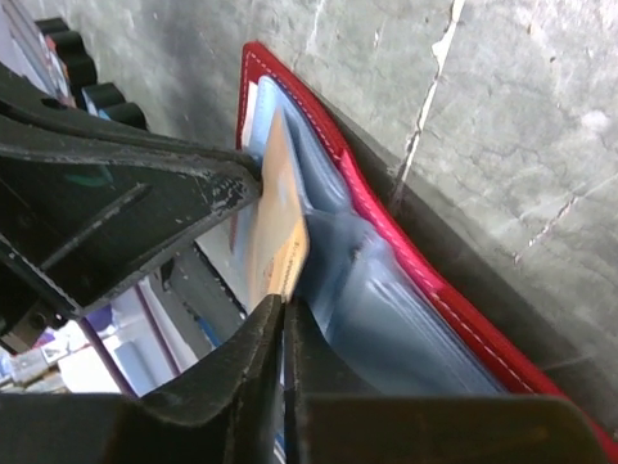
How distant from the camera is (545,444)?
0.103 feet

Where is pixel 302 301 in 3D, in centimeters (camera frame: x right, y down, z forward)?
(-0.2, 1.9, 13.7)

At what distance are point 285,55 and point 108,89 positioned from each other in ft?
0.64

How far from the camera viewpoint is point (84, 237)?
6.94 inches

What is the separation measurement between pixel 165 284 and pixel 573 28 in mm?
323

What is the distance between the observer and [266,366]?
0.329 feet

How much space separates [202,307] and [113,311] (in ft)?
1.41

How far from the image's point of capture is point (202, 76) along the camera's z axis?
200mm

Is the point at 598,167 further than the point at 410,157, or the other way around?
the point at 410,157

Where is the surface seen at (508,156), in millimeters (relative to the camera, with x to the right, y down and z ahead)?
(39, -15, 99)

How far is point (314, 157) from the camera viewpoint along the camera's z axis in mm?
143

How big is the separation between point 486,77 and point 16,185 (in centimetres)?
15.1

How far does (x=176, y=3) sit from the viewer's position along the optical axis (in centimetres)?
19.6

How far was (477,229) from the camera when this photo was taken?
0.11m

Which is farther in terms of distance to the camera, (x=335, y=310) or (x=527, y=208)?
(x=335, y=310)

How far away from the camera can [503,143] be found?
0.10 m

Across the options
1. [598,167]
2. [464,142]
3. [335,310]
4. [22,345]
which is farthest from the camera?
[22,345]

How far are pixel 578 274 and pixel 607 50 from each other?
0.131ft

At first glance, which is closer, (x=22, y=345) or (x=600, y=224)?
(x=600, y=224)

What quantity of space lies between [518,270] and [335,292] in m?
0.06

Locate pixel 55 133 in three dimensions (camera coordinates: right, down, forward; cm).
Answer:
(-8.3, -3.2, 16.5)

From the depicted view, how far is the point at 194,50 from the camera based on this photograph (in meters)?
0.20

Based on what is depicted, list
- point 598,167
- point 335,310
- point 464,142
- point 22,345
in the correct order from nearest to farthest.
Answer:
point 598,167 < point 464,142 < point 335,310 < point 22,345
